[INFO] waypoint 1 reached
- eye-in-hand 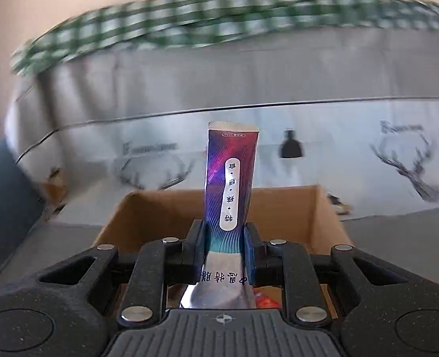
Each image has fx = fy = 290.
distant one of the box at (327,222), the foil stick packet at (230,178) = box
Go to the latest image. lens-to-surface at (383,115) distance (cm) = 61.7
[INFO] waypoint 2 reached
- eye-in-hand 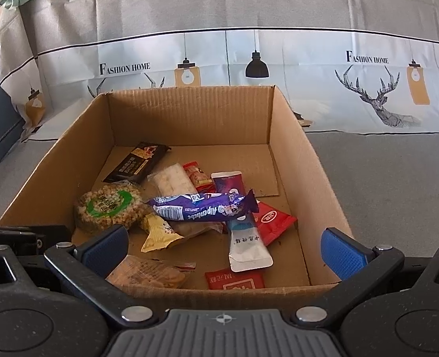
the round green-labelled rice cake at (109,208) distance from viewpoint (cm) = 32.2
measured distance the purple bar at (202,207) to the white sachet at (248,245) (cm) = 5.8
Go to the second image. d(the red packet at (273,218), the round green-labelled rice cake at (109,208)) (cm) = 18.6
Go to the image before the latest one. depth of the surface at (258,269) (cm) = 9.0
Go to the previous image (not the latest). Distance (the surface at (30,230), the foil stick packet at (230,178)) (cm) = 61.1
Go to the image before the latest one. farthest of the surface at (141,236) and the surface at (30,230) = surface at (30,230)
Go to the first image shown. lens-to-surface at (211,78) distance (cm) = 62.9
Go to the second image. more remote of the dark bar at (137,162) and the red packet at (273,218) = dark bar
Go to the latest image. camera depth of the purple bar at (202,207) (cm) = 29.0
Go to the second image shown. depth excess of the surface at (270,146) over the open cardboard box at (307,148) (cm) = 18.4
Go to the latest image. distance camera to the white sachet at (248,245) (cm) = 28.4
